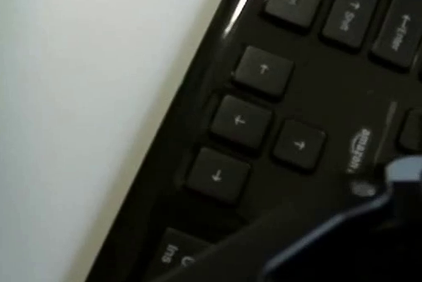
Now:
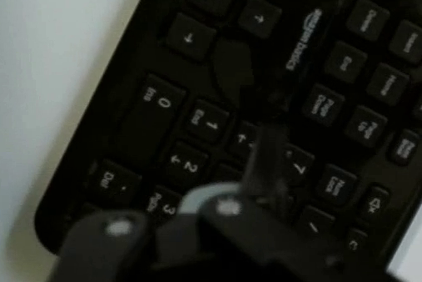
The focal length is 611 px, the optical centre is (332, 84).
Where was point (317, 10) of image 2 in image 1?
[364, 130]
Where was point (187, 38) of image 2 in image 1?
[215, 176]
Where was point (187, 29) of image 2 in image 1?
[215, 165]
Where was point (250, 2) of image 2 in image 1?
[286, 129]
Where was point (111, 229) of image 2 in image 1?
on the gripper
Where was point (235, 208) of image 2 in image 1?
on the gripper
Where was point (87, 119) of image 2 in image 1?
out of view
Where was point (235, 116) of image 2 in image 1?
hidden
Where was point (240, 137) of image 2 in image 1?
out of view
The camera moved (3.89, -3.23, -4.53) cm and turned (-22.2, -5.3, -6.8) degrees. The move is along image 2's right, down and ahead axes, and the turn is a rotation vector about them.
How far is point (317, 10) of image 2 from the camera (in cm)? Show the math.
Same point in image 1: (364, 130)
Lens distortion: small
Without the rotation = (364, 130) rotated by (22.2, 5.3, 6.8) degrees = (433, -106)
Parallax in x = 433 - 317 = 116 px
Pixels from centre = 433 - 332 = 101 px
Depth = (focal length * move right - pixels from centre * move ahead) / parallax = (611 * 3.89 - 101 * (-4.53)) / 116 = (2376.79 - (-457.53)) / 116 = 2834.32 / 116 = 24.4 cm
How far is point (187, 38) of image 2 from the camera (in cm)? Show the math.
Same point in image 1: (215, 176)
Lens distortion: small
Without the rotation = (215, 176) rotated by (22.2, 5.3, 6.8) degrees = (276, -75)
Parallax in y = -75 - 38 = -113 px
Pixels from centre = -75 - 84 = -159 px
Depth = (focal length * move down - pixels from centre * move ahead) / parallax = (611 * (-3.23) - (-159) * (-4.53)) / (-113) = (-1973.53 - 720.27) / (-113) = -2693.8 / (-113) = 23.8 cm
